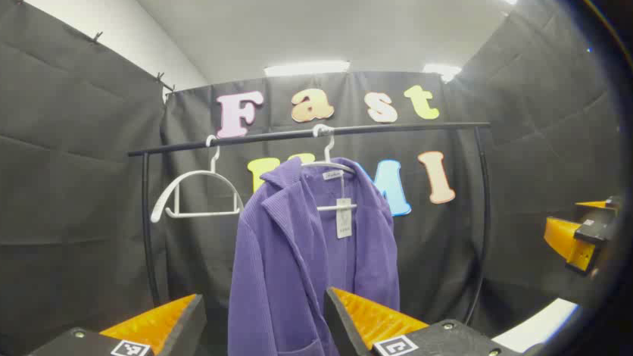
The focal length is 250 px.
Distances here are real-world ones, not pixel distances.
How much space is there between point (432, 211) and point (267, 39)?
2583 mm

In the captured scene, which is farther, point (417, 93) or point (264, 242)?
point (417, 93)

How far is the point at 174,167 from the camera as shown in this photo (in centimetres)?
119.2

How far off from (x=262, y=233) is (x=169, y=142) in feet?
4.133

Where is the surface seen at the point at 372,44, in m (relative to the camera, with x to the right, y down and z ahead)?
(0.728, -1.636, 2.270)

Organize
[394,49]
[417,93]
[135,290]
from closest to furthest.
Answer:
[135,290]
[417,93]
[394,49]

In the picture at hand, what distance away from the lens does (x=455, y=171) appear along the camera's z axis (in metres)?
1.089

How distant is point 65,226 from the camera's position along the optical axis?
1.798 feet

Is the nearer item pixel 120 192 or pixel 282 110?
pixel 120 192

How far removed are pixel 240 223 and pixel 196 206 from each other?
90.0cm

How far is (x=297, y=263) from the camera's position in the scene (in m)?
0.397

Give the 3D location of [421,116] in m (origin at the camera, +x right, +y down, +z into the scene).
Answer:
(0.603, -0.371, 1.226)

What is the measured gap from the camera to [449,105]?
1266 mm

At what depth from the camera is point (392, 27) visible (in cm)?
196.1

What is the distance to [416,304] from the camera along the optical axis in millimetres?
907

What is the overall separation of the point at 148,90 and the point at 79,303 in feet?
4.905

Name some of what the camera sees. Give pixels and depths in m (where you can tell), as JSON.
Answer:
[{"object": "white hanger", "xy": [327, 161]}, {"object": "purple jacket", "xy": [294, 276], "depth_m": 0.395}, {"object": "paper tag", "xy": [344, 219], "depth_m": 0.549}, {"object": "clothes rail", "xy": [309, 133], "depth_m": 0.546}]

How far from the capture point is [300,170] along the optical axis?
0.446m
